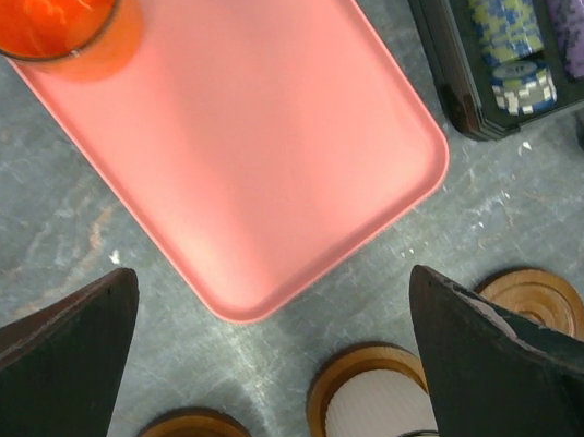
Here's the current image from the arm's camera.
(1) What distance is the pink plastic tray at 265,149 from the camera at?
[A] 13.9 inches [B] 9.0 inches
Solution: A
(2) Find the distance between the surface at 25,320 and the camera.
[A] 13.4 inches [B] 8.8 inches [C] 5.7 inches [D] 3.8 inches
Solution: D
(3) how far apart the orange ceramic mug at 42,2 and the pink plastic tray at 265,149
[A] 3.4 inches [B] 7.2 inches [C] 15.4 inches
Solution: B
(4) From where the camera sits, does the surface at 439,292 lie nearer than the orange ceramic mug at 42,2?
[A] No [B] Yes
Solution: B
(5) What is the distance between the surface at 145,35 and the surface at 529,162, measured point to point?
[A] 5.8 inches [B] 12.3 inches
Solution: B
(6) Find the depth of the surface at 1,241.
[A] 13.4 inches [B] 6.4 inches
Solution: A
(7) Would the surface at 529,162 be more than 30 inches from the camera in this shot?
[A] Yes [B] No
Solution: B
(8) I want to know how far the surface at 64,109 is from the surface at 439,292.
[A] 12.0 inches [B] 6.3 inches
Solution: A
